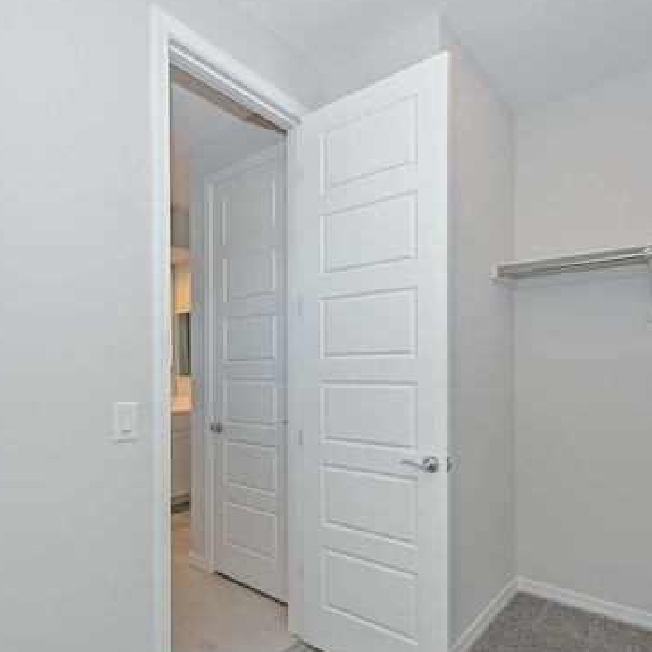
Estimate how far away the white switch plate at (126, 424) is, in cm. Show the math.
Edge pixels: (124, 401), (124, 442)
True size ≈ 12.6 cm
Size in the image = 442 - 401 = 41 px
Focal length ≈ 470 px
Depth = focal length · true size / size in the image = 470 · 12.6 / 41 = 144.4 cm
